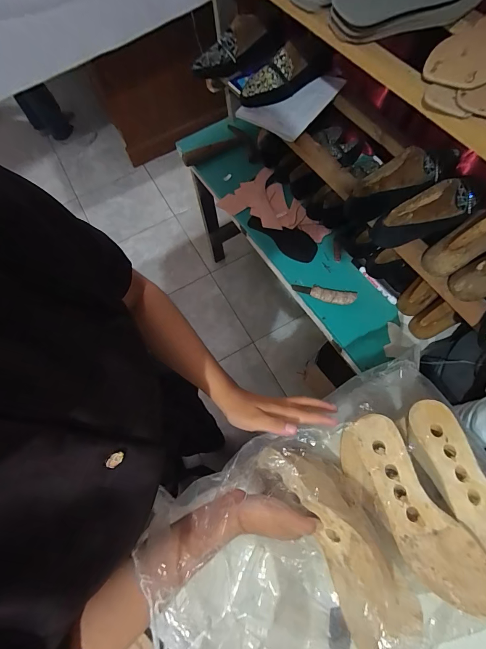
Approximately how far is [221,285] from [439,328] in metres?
0.983

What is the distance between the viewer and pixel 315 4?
17.49 inches

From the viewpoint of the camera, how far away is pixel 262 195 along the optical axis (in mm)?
904

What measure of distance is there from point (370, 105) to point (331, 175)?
24.3cm

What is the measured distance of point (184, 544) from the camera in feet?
1.138

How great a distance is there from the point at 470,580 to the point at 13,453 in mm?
470

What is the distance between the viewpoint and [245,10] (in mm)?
726

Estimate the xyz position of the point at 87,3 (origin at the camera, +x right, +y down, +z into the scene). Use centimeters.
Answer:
(-41.1, -84.9, 87.0)

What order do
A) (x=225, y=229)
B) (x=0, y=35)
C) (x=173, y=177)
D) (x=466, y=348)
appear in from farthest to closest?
1. (x=173, y=177)
2. (x=225, y=229)
3. (x=0, y=35)
4. (x=466, y=348)

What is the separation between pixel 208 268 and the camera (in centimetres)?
155.3

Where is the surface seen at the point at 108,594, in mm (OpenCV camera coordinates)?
(-124, 250, 304)

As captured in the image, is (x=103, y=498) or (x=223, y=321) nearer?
(x=103, y=498)

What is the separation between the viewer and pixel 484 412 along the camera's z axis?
1.757 feet

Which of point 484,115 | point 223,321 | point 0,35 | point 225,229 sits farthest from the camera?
point 223,321

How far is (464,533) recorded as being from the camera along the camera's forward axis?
392mm

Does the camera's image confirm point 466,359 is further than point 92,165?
No

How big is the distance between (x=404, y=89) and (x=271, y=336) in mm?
1057

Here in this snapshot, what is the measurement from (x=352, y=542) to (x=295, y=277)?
1.853ft

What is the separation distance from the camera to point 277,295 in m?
1.463

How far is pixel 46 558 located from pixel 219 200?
0.862 m

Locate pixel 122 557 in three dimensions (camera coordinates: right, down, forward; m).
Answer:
(-0.098, 0.189, 0.267)

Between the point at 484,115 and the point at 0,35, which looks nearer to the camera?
the point at 484,115

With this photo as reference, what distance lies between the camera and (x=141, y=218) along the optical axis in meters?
1.701
